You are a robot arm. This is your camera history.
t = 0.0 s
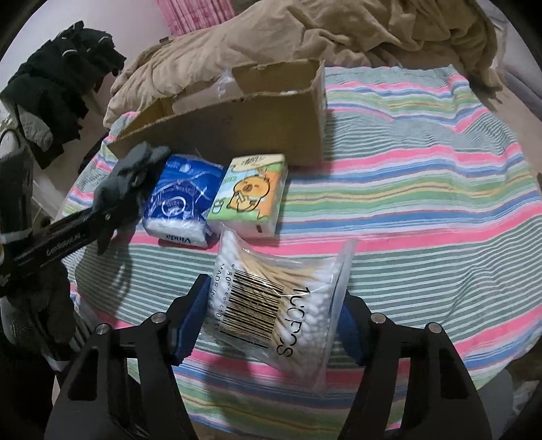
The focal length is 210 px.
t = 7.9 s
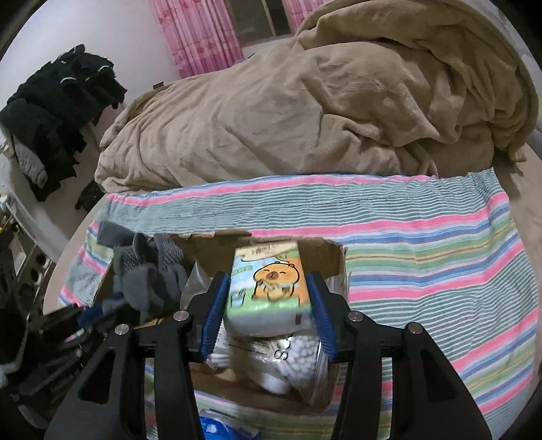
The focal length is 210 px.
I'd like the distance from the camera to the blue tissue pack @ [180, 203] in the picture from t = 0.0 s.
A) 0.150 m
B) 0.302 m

A

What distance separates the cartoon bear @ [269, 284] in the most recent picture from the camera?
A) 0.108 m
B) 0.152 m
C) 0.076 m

A

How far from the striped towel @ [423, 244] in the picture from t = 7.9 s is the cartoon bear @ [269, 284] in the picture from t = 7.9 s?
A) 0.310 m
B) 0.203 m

B

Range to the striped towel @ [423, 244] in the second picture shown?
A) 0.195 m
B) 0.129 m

A

